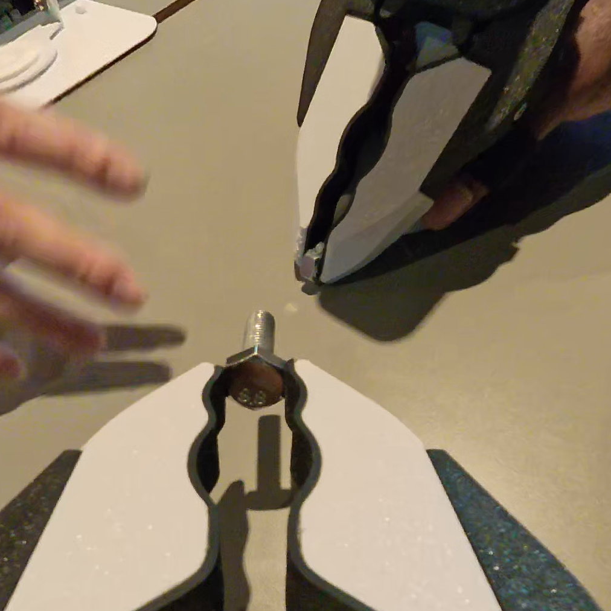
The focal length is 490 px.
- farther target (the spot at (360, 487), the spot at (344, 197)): The spot at (344, 197).
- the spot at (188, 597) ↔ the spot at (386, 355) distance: 153 millimeters.
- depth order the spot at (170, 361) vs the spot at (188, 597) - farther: The spot at (170, 361).
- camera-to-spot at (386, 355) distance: 204 millimeters.
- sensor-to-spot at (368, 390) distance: 193 millimeters.
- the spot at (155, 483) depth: 80 millimeters.
